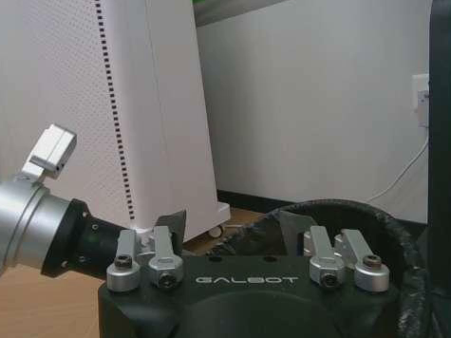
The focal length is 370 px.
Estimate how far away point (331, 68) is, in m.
1.025
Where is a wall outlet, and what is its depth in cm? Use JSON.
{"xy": [420, 79], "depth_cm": 86.5}
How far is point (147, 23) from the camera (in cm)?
91.8
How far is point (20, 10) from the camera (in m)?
1.157
